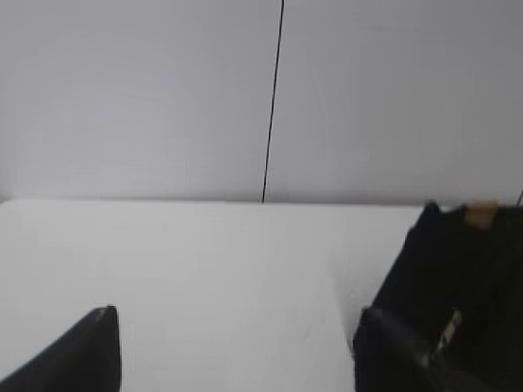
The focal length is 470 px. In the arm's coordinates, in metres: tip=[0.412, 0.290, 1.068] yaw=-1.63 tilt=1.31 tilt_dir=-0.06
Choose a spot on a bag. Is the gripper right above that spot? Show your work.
Bag: at (488, 269)
Going straight down, the gripper lands: below the image
Offset right in the image: about 0.187 m
Offset up in the image: about 0.179 m
Image right, in the arm's axes = (cos(yaw), sin(yaw)) = (cos(-1.63), sin(-1.63)) = (-0.059, -0.998)
Image up, in the arm's axes = (-sin(yaw), cos(yaw)) = (0.998, -0.059)
Move = offset right * image right + offset up * image up = 0.187 * (-0.059, -0.998) + 0.179 * (0.998, -0.059) = (0.168, -0.197) m
Goal = tip + move = (0.412, 0.290) + (0.168, -0.197) = (0.580, 0.093) m
Length of the move = sqrt(0.168^2 + (-0.197)^2) = 0.259 m
Lined up (within 0.02 m)? 0.259 >= 0.02, so no
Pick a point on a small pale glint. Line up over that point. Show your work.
Small pale glint: at (448, 328)
Going straight down, the gripper lands: below the image
Offset right in the image: about 0.171 m
Offset up in the image: about 0.172 m
Image right, in the arm's axes = (cos(yaw), sin(yaw)) = (cos(-1.63), sin(-1.63)) = (-0.059, -0.998)
Image up, in the arm's axes = (-sin(yaw), cos(yaw)) = (0.998, -0.059)
Move = offset right * image right + offset up * image up = 0.171 * (-0.059, -0.998) + 0.172 * (0.998, -0.059) = (0.162, -0.181) m
Goal = tip + move = (0.412, 0.290) + (0.162, -0.181) = (0.574, 0.109) m
Length of the move = sqrt(0.162^2 + (-0.181)^2) = 0.243 m
Lined up to begin with (within 0.02 m)? 0.243 >= 0.02, so no
